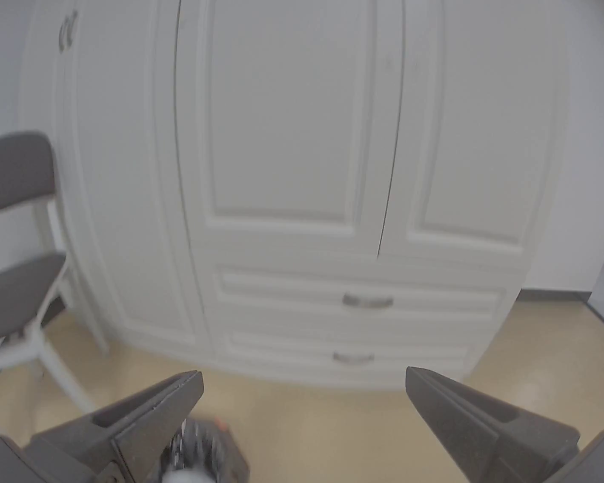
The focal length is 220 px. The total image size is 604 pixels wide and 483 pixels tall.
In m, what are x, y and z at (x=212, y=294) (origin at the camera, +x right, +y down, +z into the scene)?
(-0.216, 0.125, 0.499)

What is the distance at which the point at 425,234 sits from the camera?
393 millimetres

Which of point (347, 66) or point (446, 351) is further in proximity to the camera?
point (446, 351)

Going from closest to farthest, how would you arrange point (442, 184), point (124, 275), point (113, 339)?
point (442, 184) < point (124, 275) < point (113, 339)

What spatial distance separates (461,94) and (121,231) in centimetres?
78.5

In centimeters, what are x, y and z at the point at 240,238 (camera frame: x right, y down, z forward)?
(-12.3, -0.8, 43.8)

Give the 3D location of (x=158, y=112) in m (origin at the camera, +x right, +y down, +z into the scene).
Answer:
(-0.281, -0.260, 0.357)

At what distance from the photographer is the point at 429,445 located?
39.5 cm

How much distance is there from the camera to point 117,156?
0.396 metres

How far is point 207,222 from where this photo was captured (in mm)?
433

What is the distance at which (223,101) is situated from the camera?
345 mm

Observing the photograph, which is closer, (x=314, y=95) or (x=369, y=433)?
(x=314, y=95)

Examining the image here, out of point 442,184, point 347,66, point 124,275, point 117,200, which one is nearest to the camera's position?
point 347,66

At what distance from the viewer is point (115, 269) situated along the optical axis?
0.516 meters

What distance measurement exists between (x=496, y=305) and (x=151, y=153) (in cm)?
86.6

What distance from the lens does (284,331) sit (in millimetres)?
515

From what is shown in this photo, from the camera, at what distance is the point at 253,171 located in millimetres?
388

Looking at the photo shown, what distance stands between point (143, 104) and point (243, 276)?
0.425 metres

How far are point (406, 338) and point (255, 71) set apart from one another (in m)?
0.646

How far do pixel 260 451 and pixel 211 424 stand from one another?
0.253 meters

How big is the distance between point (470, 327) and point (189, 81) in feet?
2.721

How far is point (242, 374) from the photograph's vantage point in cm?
61.5
